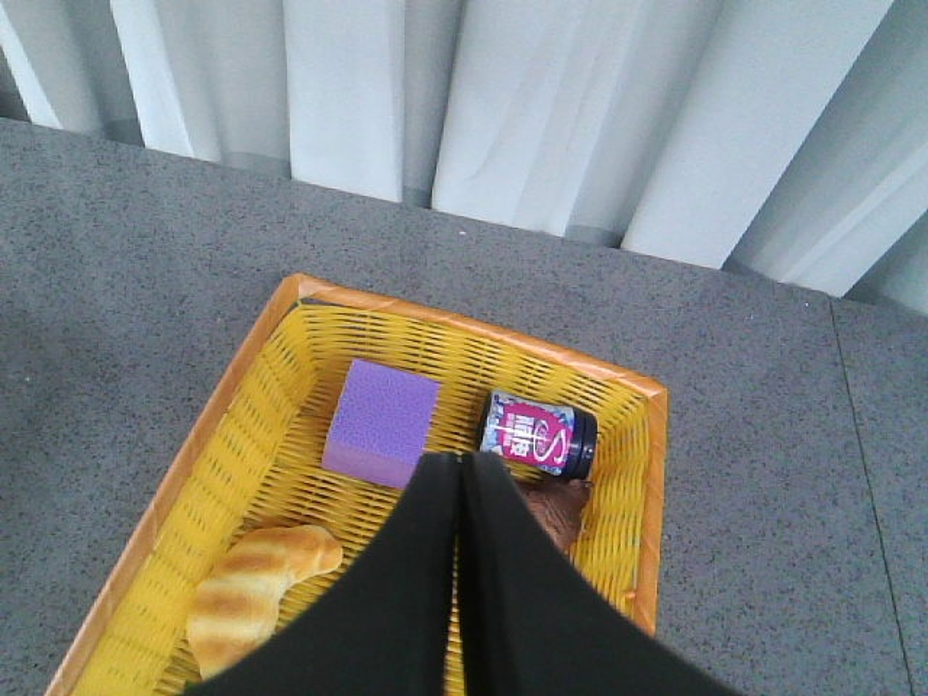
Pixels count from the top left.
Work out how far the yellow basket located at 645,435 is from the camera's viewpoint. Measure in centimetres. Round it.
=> Approximately 49 centimetres
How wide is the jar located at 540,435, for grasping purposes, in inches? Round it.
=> Approximately 2 inches
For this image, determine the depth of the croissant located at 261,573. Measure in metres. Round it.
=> Approximately 0.41 metres
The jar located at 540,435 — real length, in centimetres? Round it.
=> Approximately 8 centimetres
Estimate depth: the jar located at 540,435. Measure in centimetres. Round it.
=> Approximately 49 centimetres
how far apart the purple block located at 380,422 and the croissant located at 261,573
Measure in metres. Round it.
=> Approximately 0.11 metres
